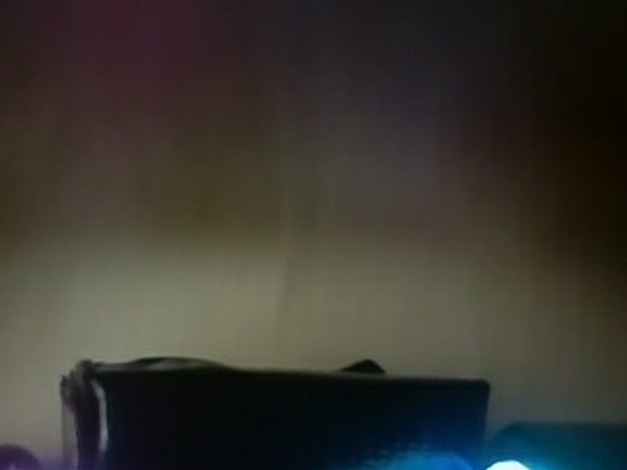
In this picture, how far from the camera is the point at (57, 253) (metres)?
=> 0.08
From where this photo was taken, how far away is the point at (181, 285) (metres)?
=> 0.09
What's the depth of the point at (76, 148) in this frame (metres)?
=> 0.09
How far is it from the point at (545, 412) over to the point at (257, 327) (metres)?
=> 0.05
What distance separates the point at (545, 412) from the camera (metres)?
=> 0.09
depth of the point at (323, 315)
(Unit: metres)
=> 0.09
